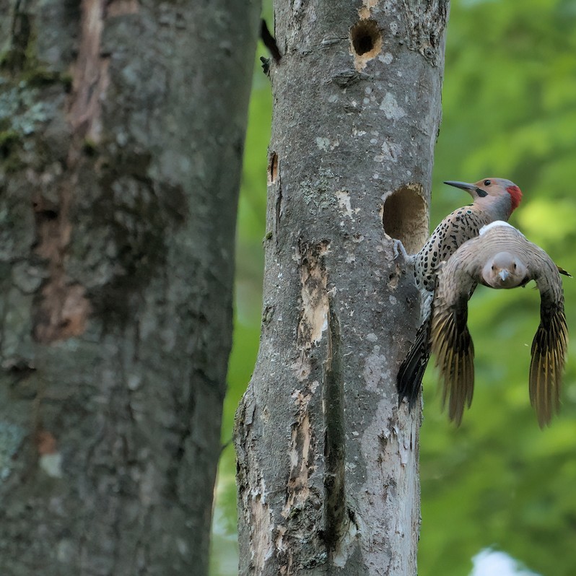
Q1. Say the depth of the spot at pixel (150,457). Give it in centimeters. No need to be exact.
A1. 84

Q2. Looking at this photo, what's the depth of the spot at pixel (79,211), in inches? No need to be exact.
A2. 34

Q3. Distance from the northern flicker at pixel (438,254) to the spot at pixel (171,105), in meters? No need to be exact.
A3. 0.59

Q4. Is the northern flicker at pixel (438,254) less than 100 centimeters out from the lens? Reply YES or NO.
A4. NO

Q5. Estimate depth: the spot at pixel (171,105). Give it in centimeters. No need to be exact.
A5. 86

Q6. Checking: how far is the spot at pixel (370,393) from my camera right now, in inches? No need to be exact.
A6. 50

